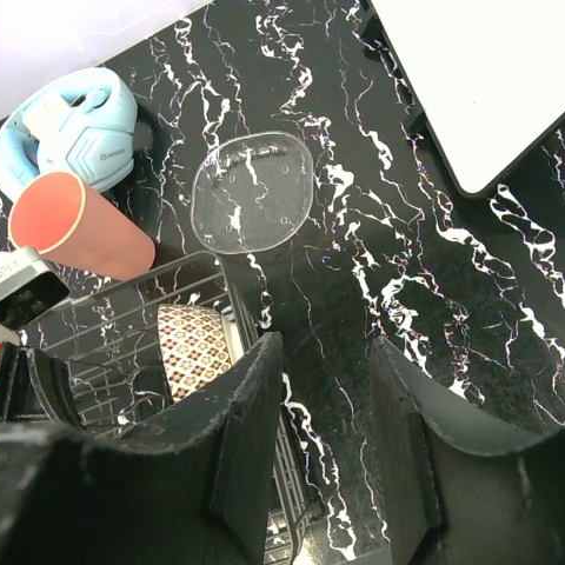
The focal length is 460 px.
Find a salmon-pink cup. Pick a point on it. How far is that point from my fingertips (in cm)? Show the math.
Where the fingertips would meet: at (321, 347), depth ≈ 14.9 cm
Salmon-pink cup: at (59, 217), depth ≈ 46.5 cm
Ahead = object depth - fingertip depth = 46.5 - 14.9 = 31.6 cm
Right of the fingertips ≈ -27.1 cm
Down from the fingertips ≈ -9.1 cm
Distance = √(ahead² + right² + down²) = √(31.6² + (-27.1)² + (-9.1)²) = 42.6 cm
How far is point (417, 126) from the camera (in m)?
0.478
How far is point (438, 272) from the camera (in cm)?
43.9
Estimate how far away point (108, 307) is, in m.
0.533
